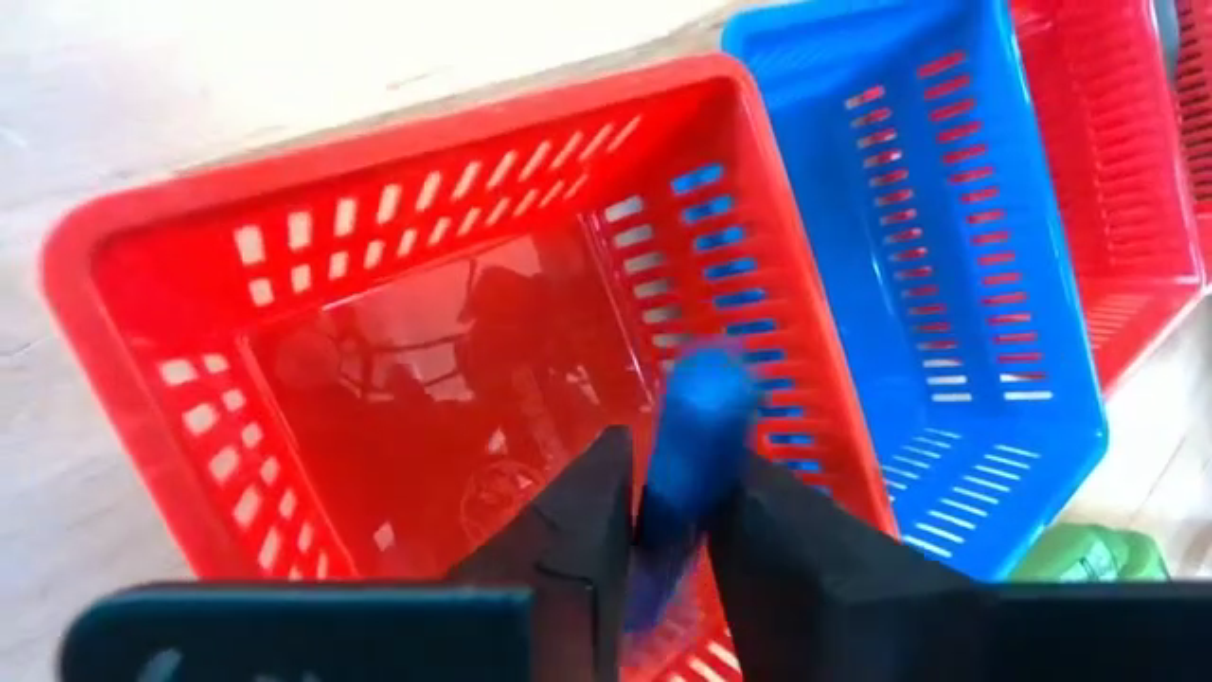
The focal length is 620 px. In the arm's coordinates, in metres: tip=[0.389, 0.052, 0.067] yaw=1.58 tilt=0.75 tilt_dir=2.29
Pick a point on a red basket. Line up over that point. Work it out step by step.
Red basket: at (171, 247)
Where the gripper would land: (532, 443)
Error right in the image ≈ -0.075 m
Error up in the image ≈ 0.028 m
Image right, in the arm's axes = (cos(yaw), sin(yaw)) = (cos(1.58), sin(1.58)) = (-0.009, 1.000)
Image up, in the arm's axes = (-sin(yaw), cos(yaw)) = (-1.000, -0.009)
Move = error right × image right + error up × image up = -0.075 × (-0.009, 1.000) + 0.028 × (-1.000, -0.009) = (-0.027, -0.075) m
Goal = tip + move = (0.389, 0.052) + (-0.027, -0.075) = (0.362, -0.023) m
Distance to move = √((-0.027)² + (-0.075)²) = 0.080 m
Already lined up (within 0.02 m)? 0.080 ≥ 0.02, so no
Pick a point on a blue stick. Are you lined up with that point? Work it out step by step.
Blue stick: at (690, 446)
Where the gripper would land: (532, 443)
Error right in the image ≈ -0.019 m, ignoring height (the point only appears right of the landing spot because of the viewpoint)
Error up in the image ≈ 0.003 m
Image right, in the arm's axes = (cos(yaw), sin(yaw)) = (cos(1.58), sin(1.58)) = (-0.009, 1.000)
Image up, in the arm's axes = (-sin(yaw), cos(yaw)) = (-1.000, -0.009)
Move = error right × image right + error up × image up = -0.019 × (-0.009, 1.000) + 0.003 × (-1.000, -0.009) = (-0.003, -0.019) m
Goal = tip + move = (0.389, 0.052) + (-0.003, -0.019) = (0.386, 0.033) m
Distance to move = √((-0.003)² + (-0.019)²) = 0.019 m
Lined up (within 0.02 m)? 0.019 < 0.02, so yes
